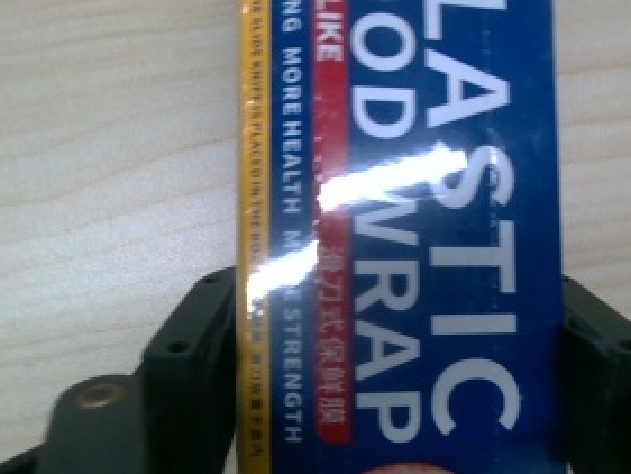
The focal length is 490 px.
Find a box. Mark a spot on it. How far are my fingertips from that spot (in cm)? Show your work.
Where the fingertips would meet: pixel (376, 302), depth: about 11.4 cm
Box: pixel (403, 279), depth: about 7.5 cm
Ahead = object depth - fingertip depth = 7.5 - 11.4 = -3.9 cm
Right of the fingertips: about 0.1 cm
Down from the fingertips: about -0.6 cm
Straight-line distance = sqrt(ahead^2 + right^2 + down^2) = sqrt((-3.9)^2 + 0.1^2 + (-0.6)^2) = 3.9 cm
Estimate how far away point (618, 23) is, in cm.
13.6
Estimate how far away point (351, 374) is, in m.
0.073
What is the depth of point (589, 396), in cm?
7.2
